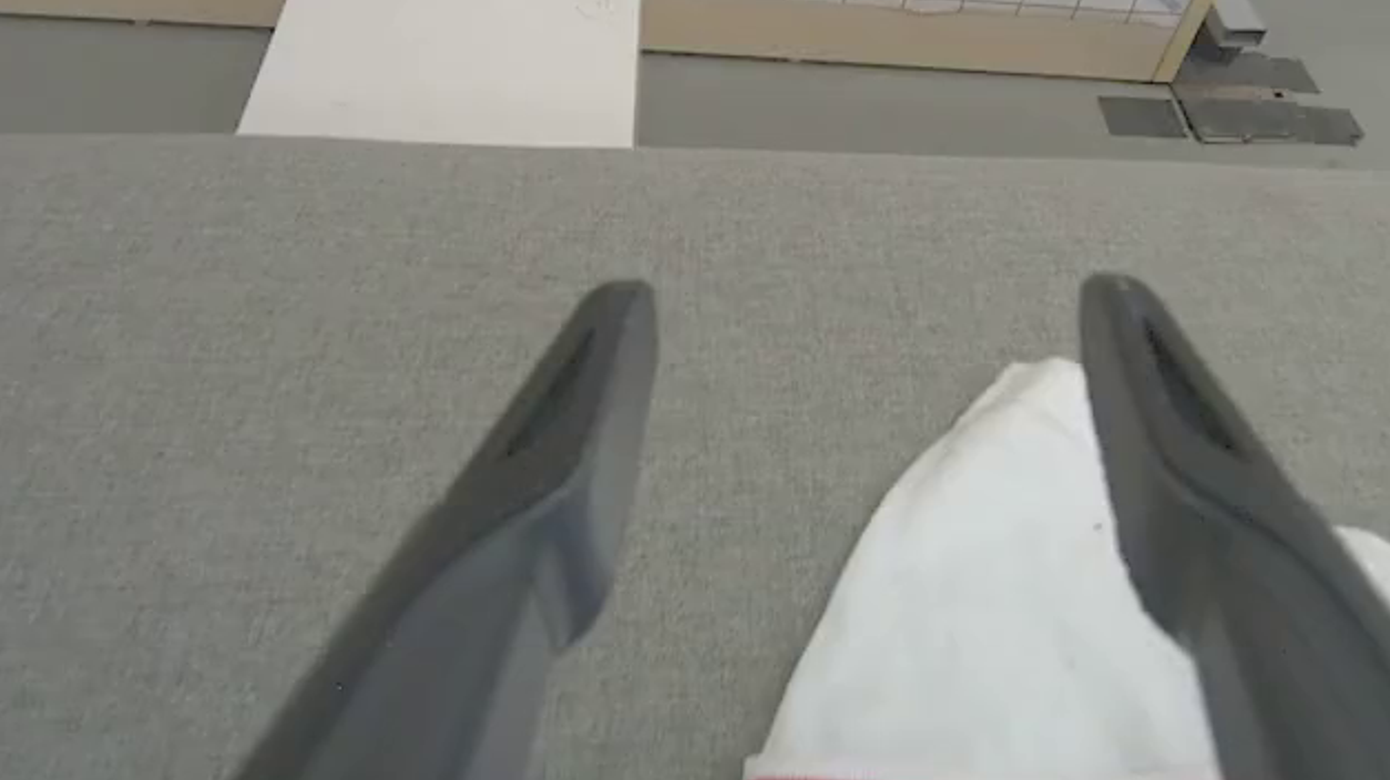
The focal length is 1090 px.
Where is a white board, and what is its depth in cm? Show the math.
Location: (457, 27)
Edges: (285, 8), (637, 23)
Size in pixels = √((637 − 285)² + (23 − 8)²) = 352 px
True size ≈ 19.4 cm
Distance = focal length × true size ÷ size in pixels = 1090 × 19.4 ÷ 352 = 60.1 cm
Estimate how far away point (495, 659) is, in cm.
7.2
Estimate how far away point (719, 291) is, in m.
0.290
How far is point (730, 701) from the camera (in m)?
0.224
